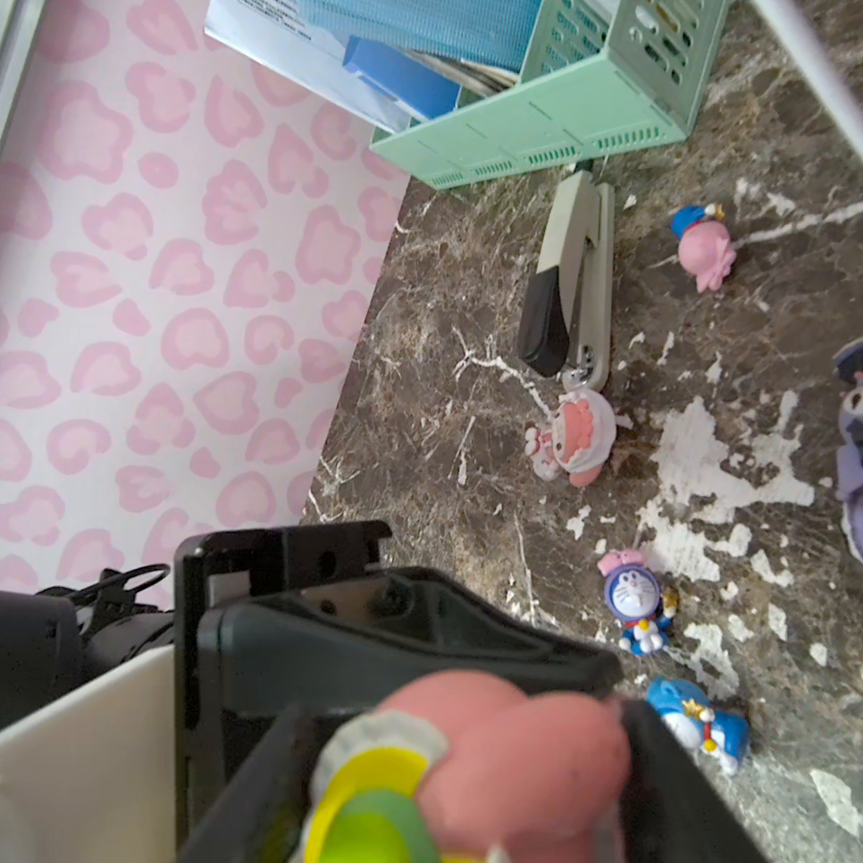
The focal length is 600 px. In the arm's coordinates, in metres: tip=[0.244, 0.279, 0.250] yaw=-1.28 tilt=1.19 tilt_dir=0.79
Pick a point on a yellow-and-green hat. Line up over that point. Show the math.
Yellow-and-green hat: pixel (378, 862)
Spot straight below the gripper: (467, 737)
Gap right in the picture ≈ 0.011 m (as if seen from straight overhead; perspective puts the point's pixel left of the landing spot)
Gap up in the picture ≈ -0.012 m
Picture right, in the arm's axes = (cos(yaw), sin(yaw)) = (cos(-1.28), sin(-1.28)) = (0.287, -0.958)
Picture up, in the arm's axes = (-sin(yaw), cos(yaw)) = (0.958, 0.287)
Move = gap right × picture right + gap up × picture up = 0.011 × (0.287, -0.958) + (-0.012) × (0.958, 0.287) = (-0.008, -0.014) m
New position = tip + move = (0.244, 0.279) + (-0.008, -0.014) = (0.236, 0.265) m
Distance to move = √((-0.008)² + (-0.014)²) = 0.016 m
Lined up before moving (within 0.02 m)? 0.016 < 0.02, so yes
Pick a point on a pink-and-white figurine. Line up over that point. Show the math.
Pink-and-white figurine: pixel (578, 436)
Spot straight below the gripper: (467, 737)
Gap right in the picture ≈ -0.131 m (as if seen from straight overhead; perspective puts the point's pixel right of the landing spot)
Gap up in the picture ≈ 0.152 m
Picture right, in the arm's axes = (cos(yaw), sin(yaw)) = (cos(-1.28), sin(-1.28)) = (0.287, -0.958)
Picture up, in the arm's axes = (-sin(yaw), cos(yaw)) = (0.958, 0.287)
Move = gap right × picture right + gap up × picture up = -0.131 × (0.287, -0.958) + 0.152 × (0.958, 0.287) = (0.108, 0.169) m
New position = tip + move = (0.244, 0.279) + (0.108, 0.169) = (0.352, 0.448) m
Distance to move = √(0.108² + 0.169²) = 0.201 m
Lined up before moving (within 0.02 m)? 0.201 ≥ 0.02, so no
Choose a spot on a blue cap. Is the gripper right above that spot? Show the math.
Blue cap: pixel (691, 217)
Spot straight below the gripper: (467, 737)
Gap right in the picture ≈ -0.039 m (as if seen from straight overhead; perspective puts the point's pixel right of the landing spot)
Gap up in the picture ≈ 0.256 m
Picture right, in the arm's axes = (cos(yaw), sin(yaw)) = (cos(-1.28), sin(-1.28)) = (0.287, -0.958)
Picture up, in the arm's axes = (-sin(yaw), cos(yaw)) = (0.958, 0.287)
Move = gap right × picture right + gap up × picture up = -0.039 × (0.287, -0.958) + 0.256 × (0.958, 0.287) = (0.234, 0.111) m
New position = tip + move = (0.244, 0.279) + (0.234, 0.111) = (0.478, 0.390) m
Distance to move = √(0.234² + 0.111²) = 0.259 m
Lined up (within 0.02 m)? 0.259 ≥ 0.02, so no
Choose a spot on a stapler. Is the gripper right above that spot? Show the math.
Stapler: pixel (573, 284)
Spot straight below the gripper: (467, 737)
Gap right in the picture ≈ -0.122 m (as if seen from straight overhead; perspective puts the point's pixel right of the landing spot)
Gap up in the picture ≈ 0.255 m
Picture right, in the arm's axes = (cos(yaw), sin(yaw)) = (cos(-1.28), sin(-1.28)) = (0.287, -0.958)
Picture up, in the arm's axes = (-sin(yaw), cos(yaw)) = (0.958, 0.287)
Move = gap right × picture right + gap up × picture up = -0.122 × (0.287, -0.958) + 0.255 × (0.958, 0.287) = (0.209, 0.190) m
New position = tip + move = (0.244, 0.279) + (0.209, 0.190) = (0.453, 0.469) m
Distance to move = √(0.209² + 0.190²) = 0.282 m
Lined up (within 0.02 m)? 0.282 ≥ 0.02, so no
